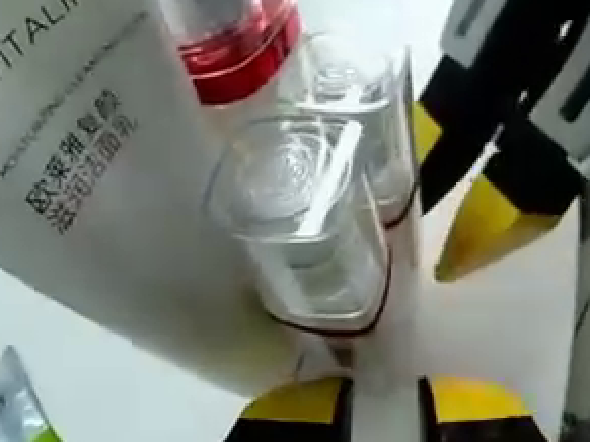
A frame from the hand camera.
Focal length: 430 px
[request] how far apart the spot at column 217, row 211 and the white REVITALIFT tube at column 21, row 102
In millimetres, please.
[reply] 40
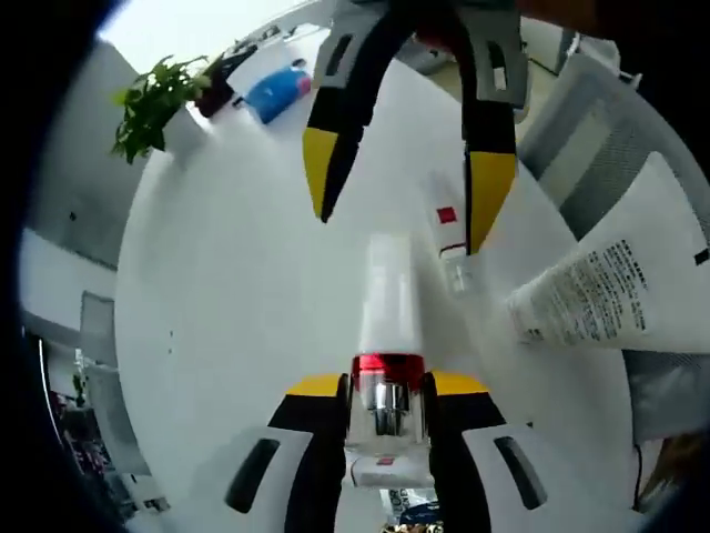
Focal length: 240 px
[request] how far apart the round white table at column 222, row 289 and the blue packet at column 277, row 91
In millimetres, please.
[reply] 369
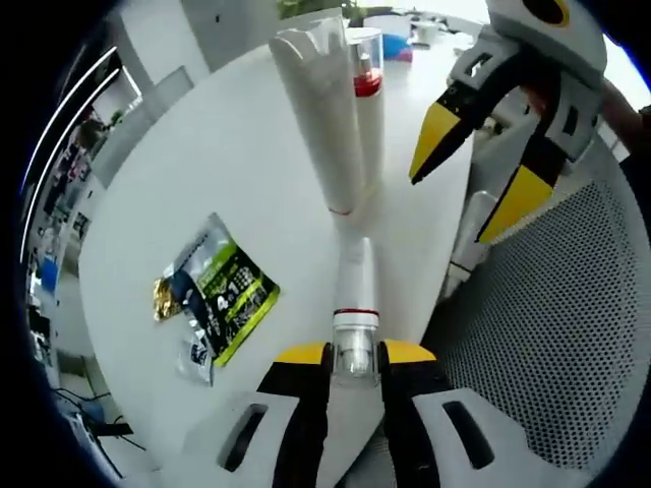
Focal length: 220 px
[request] how far apart the red-collared pump bottle at column 367, row 102 and the white crimped tube at column 320, row 112
In millimetres, please.
[reply] 55
